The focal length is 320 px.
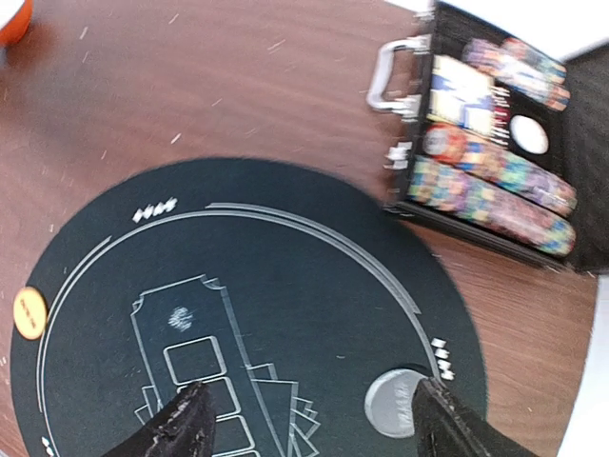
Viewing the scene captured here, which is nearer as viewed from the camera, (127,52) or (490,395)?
(490,395)

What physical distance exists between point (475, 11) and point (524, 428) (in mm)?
503

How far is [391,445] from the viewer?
0.767 feet

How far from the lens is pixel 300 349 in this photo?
24.9 cm

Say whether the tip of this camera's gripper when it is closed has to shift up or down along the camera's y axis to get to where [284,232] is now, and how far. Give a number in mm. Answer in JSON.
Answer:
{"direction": "up", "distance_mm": 49}

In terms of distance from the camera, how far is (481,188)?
24.6 centimetres

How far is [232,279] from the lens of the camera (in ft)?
0.844

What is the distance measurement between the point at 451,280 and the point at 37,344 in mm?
404

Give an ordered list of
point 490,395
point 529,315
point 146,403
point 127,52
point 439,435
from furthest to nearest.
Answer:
point 127,52
point 529,315
point 490,395
point 146,403
point 439,435

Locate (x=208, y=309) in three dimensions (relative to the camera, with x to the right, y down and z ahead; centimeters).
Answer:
(-8.2, 6.9, 25.0)

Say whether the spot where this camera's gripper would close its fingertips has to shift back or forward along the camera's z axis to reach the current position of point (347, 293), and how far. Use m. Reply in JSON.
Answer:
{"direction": "forward", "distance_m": 0.169}

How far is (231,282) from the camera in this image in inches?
10.11

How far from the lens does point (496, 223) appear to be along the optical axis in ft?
0.824

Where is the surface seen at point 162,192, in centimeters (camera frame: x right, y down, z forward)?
(-13.2, -2.9, 26.9)

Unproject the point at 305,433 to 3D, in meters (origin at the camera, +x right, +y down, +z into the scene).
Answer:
(-0.003, 0.174, 0.233)

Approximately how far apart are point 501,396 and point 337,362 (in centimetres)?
17.8

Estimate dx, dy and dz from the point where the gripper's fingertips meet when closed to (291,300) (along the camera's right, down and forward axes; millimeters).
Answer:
(-16, 6, 165)

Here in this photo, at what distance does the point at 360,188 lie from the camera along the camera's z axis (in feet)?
0.924

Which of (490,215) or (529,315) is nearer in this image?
(490,215)

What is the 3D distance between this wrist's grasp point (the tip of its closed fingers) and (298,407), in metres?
0.174

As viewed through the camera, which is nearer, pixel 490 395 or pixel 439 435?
pixel 439 435

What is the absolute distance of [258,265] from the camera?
26.1 centimetres

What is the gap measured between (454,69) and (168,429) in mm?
373

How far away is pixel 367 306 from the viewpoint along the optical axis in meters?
0.260

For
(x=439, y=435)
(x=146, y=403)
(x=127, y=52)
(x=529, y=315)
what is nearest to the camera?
(x=439, y=435)

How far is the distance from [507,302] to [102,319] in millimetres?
382

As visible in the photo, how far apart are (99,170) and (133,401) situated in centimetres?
21.9
